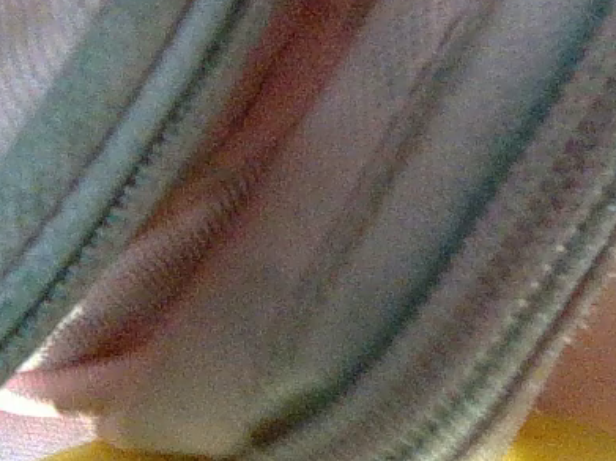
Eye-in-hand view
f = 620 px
depth at the surface at 534,81:
6.3 centimeters
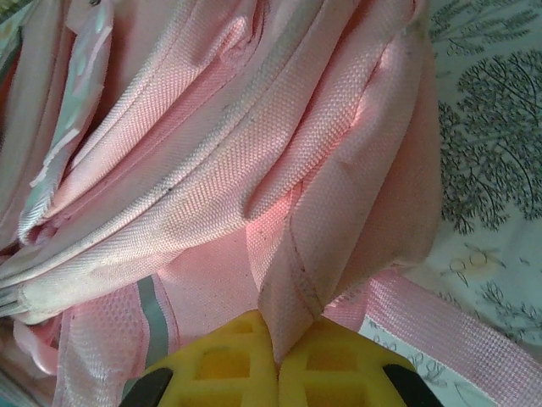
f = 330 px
depth at the surface at 336,170:
8.6 centimeters
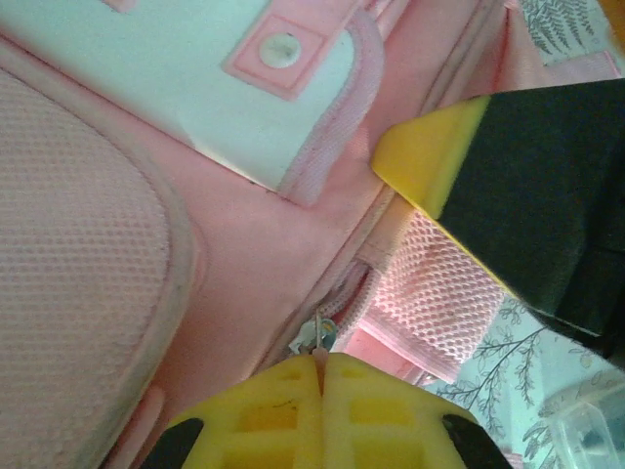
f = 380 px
depth at the surface at 291,415:
7.0 centimeters
